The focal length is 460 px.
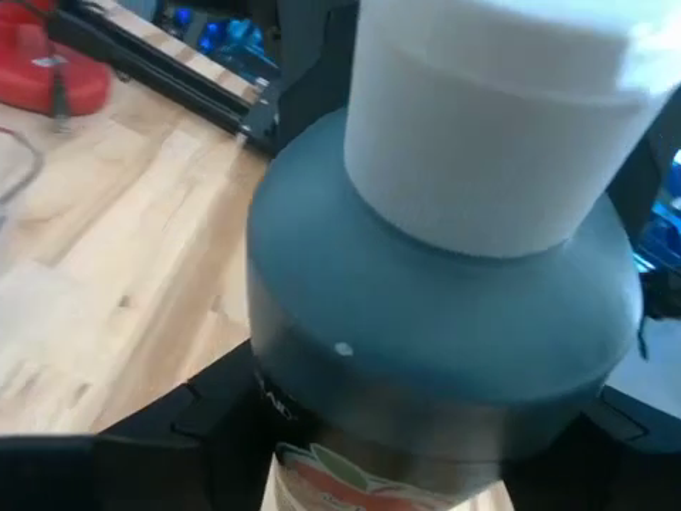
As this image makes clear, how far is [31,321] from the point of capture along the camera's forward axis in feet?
0.961

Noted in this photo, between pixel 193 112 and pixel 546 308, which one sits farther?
pixel 193 112

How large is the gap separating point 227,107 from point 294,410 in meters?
0.605

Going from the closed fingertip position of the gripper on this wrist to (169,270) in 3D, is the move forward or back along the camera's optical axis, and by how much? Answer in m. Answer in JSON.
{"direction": "forward", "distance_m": 0.274}

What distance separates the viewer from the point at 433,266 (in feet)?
0.186

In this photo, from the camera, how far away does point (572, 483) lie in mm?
68

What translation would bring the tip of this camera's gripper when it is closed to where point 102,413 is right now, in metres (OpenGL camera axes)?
(-0.155, -0.076, -0.168)

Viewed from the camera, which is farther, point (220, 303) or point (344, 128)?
point (220, 303)

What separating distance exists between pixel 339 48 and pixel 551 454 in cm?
7.6

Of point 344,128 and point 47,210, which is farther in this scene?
point 47,210

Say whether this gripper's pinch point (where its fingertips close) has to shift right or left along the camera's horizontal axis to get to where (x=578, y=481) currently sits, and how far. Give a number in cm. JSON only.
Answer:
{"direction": "right", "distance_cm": 2.4}

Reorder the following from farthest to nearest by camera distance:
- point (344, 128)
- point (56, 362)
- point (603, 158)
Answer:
point (56, 362)
point (344, 128)
point (603, 158)

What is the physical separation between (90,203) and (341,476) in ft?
1.278

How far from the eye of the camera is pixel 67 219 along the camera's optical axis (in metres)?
0.364

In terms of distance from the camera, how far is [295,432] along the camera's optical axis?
69mm

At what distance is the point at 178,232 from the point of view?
421 mm

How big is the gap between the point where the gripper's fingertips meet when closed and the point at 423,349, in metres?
0.057

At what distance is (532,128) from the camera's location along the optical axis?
0.044 metres

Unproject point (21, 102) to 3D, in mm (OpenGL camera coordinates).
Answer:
(-291, 139, -420)

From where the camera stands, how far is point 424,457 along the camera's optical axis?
6.1 cm

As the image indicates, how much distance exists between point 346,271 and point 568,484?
49 millimetres

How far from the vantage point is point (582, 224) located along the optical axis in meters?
0.061

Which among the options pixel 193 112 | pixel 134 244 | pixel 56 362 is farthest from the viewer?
pixel 193 112

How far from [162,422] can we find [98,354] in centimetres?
27.8

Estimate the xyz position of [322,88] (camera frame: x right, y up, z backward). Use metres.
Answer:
(-0.003, 0.029, -0.081)

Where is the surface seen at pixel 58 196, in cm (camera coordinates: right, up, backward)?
(-23.0, 4.8, -37.6)

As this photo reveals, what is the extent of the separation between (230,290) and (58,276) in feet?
0.429
